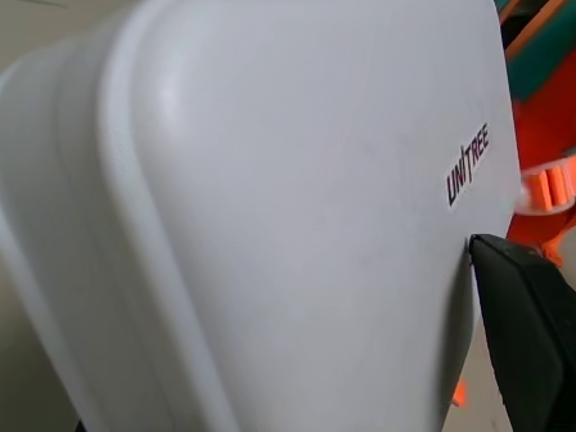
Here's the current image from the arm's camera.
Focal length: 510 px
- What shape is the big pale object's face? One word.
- Rectangular
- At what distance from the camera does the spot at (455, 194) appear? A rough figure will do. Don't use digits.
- Twelve centimetres
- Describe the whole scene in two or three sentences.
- A pale grey, rounded box-like object marked UNITREE fills most of the view at a tilt. A dark gripper-like part is at the right edge, with orange, red and teal items behind it. The background on the left is a plain, blurry beige-grey.
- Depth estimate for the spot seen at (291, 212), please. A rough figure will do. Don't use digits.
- Seven centimetres
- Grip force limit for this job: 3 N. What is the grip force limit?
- 3 N
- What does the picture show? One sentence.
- A close-up of a smooth, pale grey box-like object with rounded edges and the word UNITREE printed on it.
